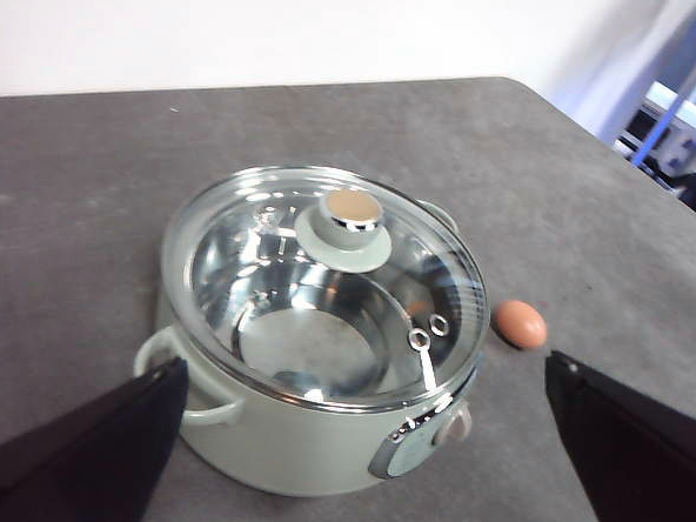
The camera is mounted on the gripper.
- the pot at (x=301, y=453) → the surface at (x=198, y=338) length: 10 cm
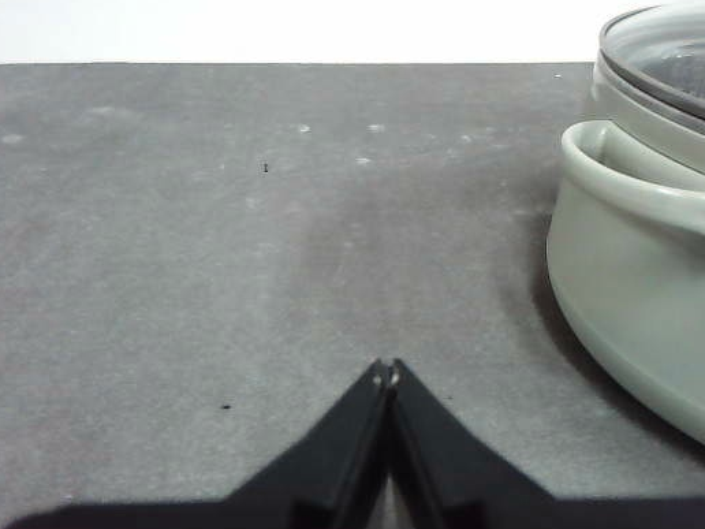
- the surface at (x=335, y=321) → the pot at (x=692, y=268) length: 18 cm
